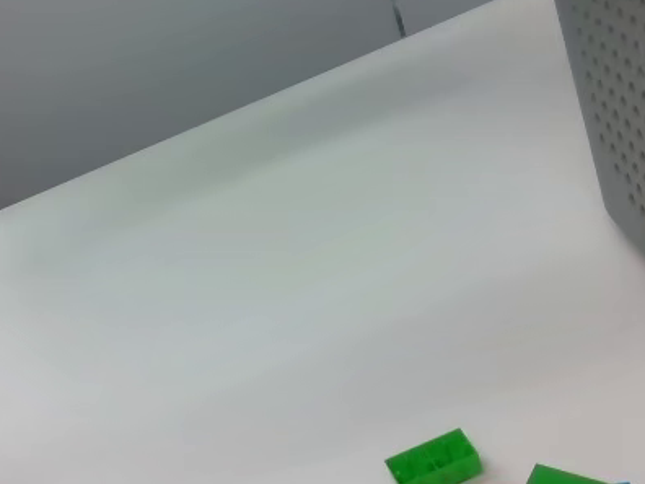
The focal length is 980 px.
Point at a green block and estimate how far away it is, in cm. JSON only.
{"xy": [442, 462], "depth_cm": 36.5}
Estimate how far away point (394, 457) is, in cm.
37.3
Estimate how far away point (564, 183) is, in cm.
49.4
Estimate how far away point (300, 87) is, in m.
0.710
